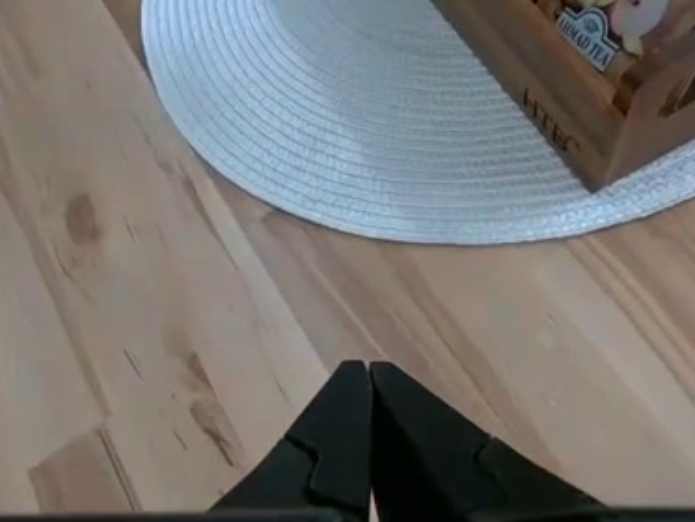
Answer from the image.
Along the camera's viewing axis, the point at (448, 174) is 261 millimetres out.
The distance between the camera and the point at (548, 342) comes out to 227 millimetres.
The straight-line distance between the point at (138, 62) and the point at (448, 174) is 188 millimetres.
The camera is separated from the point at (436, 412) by 82 millimetres.
